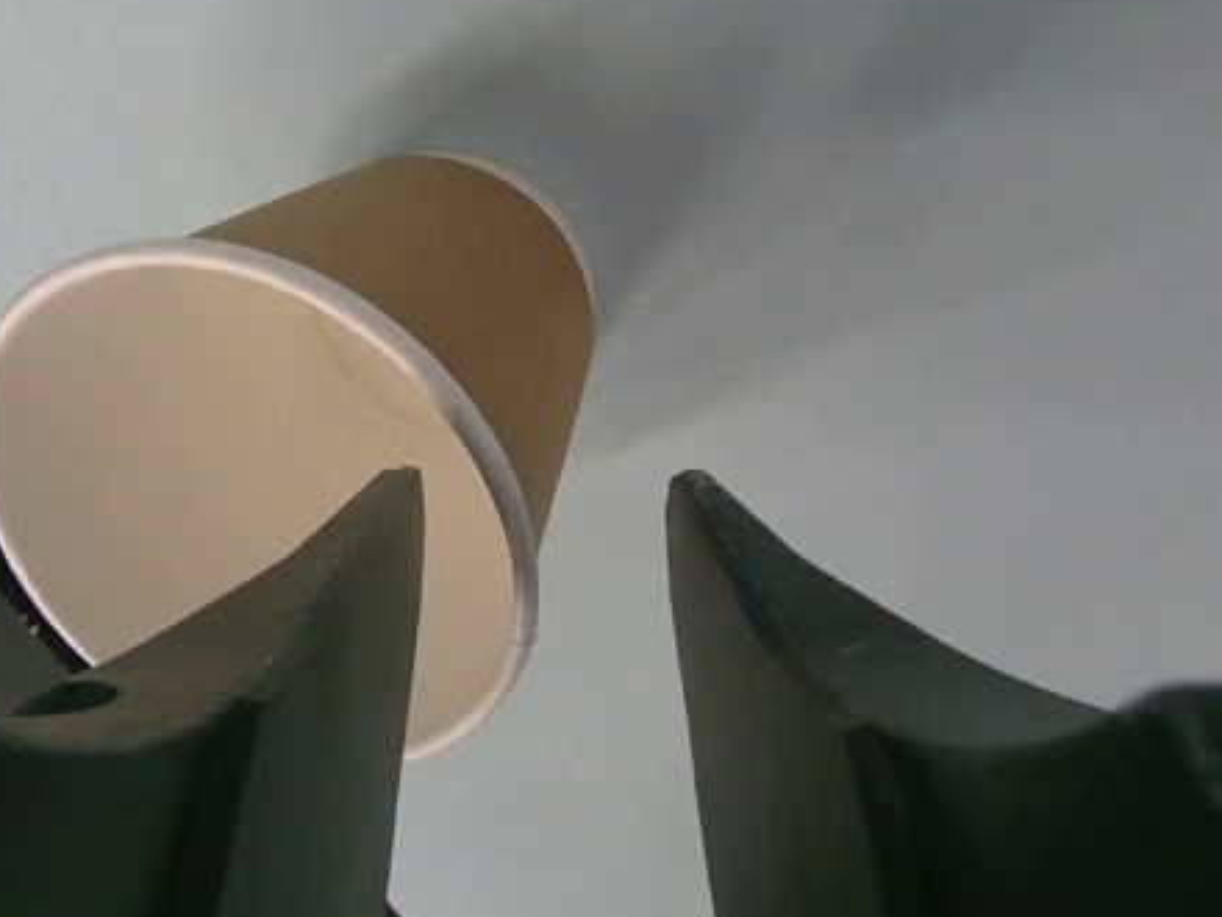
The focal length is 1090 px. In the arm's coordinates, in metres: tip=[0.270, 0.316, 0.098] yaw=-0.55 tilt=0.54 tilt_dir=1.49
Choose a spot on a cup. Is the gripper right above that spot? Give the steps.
Cup: at (454, 290)
Going straight down, the gripper lands at: (542, 488)
Offset right in the picture ≈ -0.015 m
Offset up in the picture ≈ 0.023 m
Picture right, in the arm's axes = (cos(yaw), sin(yaw)) = (cos(-0.55), sin(-0.55)) = (0.853, -0.523)
Picture up, in the arm's axes = (-sin(yaw), cos(yaw)) = (0.523, 0.853)
Move = offset right * picture right + offset up * picture up = -0.015 * (0.853, -0.523) + 0.023 * (0.523, 0.853) = (-0.001, 0.027) m
New position = tip + move = (0.270, 0.316) + (-0.001, 0.027) = (0.269, 0.343) m
Length of the move = sqrt((-0.001)^2 + 0.027^2) = 0.027 m
Lined up (within 0.02 m)? 0.027 >= 0.02, so no
